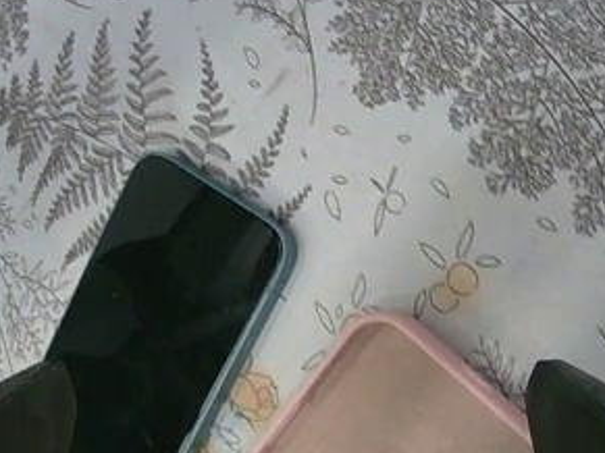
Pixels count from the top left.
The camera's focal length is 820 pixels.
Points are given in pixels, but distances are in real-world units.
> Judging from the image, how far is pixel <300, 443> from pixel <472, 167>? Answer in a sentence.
Between pixel <300, 443> and pixel <472, 167>, the distance is 10.0 centimetres.
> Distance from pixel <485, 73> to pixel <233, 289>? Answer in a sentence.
Taking depth into account, pixel <233, 289> and pixel <485, 73> are 10.3 centimetres apart.
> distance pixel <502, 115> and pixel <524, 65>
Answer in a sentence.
The segment joining pixel <502, 115> and pixel <524, 65> has a length of 1.5 centimetres.
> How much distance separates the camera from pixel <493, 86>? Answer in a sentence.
By my estimate, pixel <493, 86> is 23.7 centimetres from the camera.
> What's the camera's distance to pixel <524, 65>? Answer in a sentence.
Measured from the camera, pixel <524, 65> is 23.3 centimetres away.
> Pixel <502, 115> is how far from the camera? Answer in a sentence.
The image puts pixel <502, 115> at a depth of 23.5 centimetres.
